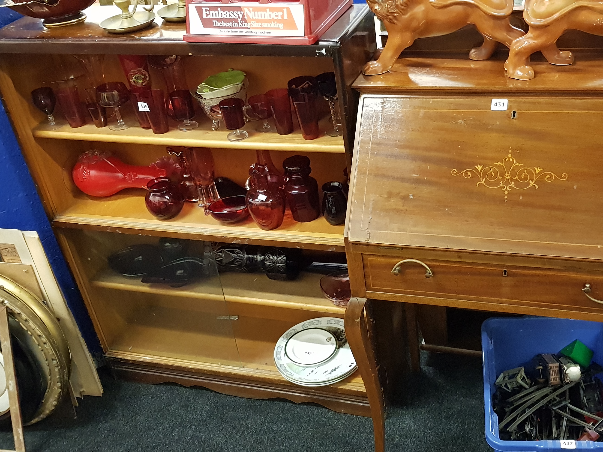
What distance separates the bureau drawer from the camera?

1.64 m

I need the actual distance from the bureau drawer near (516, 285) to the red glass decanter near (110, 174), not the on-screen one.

1.17 m

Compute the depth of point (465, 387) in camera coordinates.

2.24 m

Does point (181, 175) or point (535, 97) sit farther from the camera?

point (181, 175)

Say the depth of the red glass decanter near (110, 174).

2.10 m

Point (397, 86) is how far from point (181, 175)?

0.74 m

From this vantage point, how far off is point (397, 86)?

1.69 m

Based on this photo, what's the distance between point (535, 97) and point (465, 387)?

0.96 m

